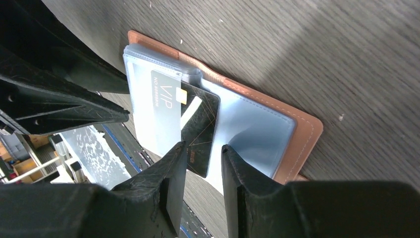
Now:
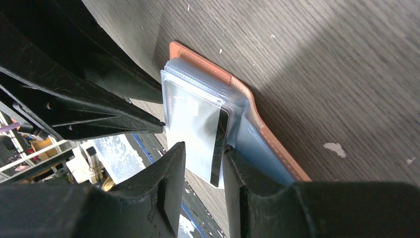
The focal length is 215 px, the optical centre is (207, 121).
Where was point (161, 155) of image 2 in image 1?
[142, 157]
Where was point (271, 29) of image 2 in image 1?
[219, 14]
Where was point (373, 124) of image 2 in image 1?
[309, 88]
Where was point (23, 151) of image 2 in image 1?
[5, 176]
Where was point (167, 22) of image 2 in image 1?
[134, 21]
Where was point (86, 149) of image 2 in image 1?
[71, 165]
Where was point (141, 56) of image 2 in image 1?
[114, 57]
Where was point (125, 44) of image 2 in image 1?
[99, 48]
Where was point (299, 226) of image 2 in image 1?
on the gripper
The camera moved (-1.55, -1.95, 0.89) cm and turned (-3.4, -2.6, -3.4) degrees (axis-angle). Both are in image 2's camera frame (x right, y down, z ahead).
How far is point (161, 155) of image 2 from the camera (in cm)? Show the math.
In image 1: (142, 157)
Lens distortion: small
Corrected for the turn = (142, 157) rotated by (3.4, 2.6, 3.4) degrees = (151, 140)
Parallax in y = 140 - 155 = -15 px
Pixels from centre = 140 - 121 = 19 px
Depth = (focal length * move down - pixels from centre * move ahead) / parallax = (215 * (-1.95) - 19 * 0.89) / (-15) = (-419.25 - 16.91) / (-15) = -436.16 / (-15) = 29.1 cm
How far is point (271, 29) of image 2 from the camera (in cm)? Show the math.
In image 1: (219, 14)
Lens distortion: small
Corrected for the turn = (219, 14) rotated by (3.4, 2.6, 3.4) degrees = (236, -2)
Parallax in x = 236 - 271 = -35 px
Pixels from centre = 236 - 207 = 29 px
Depth = (focal length * move right - pixels from centre * move ahead) / parallax = (215 * (-1.55) - 29 * 0.89) / (-35) = (-333.25 - 25.81) / (-35) = -359.06 / (-35) = 10.3 cm
